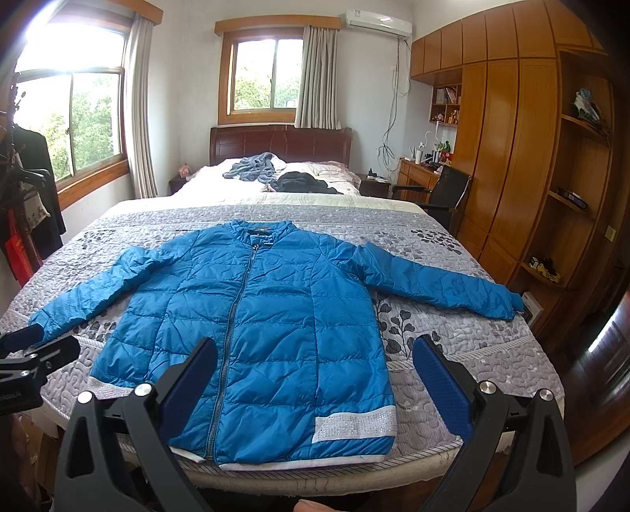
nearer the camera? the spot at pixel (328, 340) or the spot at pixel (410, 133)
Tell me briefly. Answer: The spot at pixel (328, 340), I think.
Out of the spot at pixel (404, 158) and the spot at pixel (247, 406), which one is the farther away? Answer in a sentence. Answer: It would be the spot at pixel (404, 158).
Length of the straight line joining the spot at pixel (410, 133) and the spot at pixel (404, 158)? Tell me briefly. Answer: About 0.41 m apart.
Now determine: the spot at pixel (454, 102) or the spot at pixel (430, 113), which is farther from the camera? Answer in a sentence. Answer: The spot at pixel (430, 113) is more distant.
